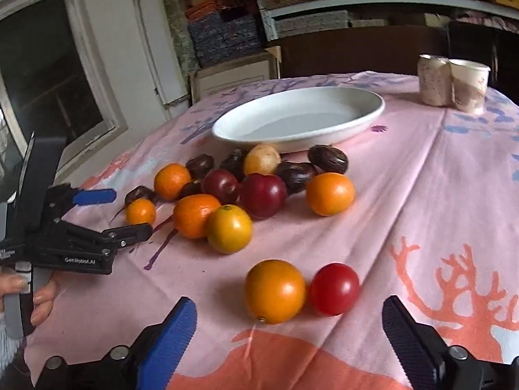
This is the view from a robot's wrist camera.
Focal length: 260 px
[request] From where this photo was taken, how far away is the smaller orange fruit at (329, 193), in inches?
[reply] Looks like 7.8 inches.
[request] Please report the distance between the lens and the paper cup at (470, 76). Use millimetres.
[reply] Maybe 280 millimetres.
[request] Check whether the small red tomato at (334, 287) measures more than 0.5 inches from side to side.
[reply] yes
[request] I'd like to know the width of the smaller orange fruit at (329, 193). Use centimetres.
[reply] Probably around 4.0 centimetres.
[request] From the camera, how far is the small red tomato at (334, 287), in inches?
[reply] 5.4 inches.
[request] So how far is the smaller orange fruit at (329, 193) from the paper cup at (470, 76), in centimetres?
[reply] 33.5 centimetres
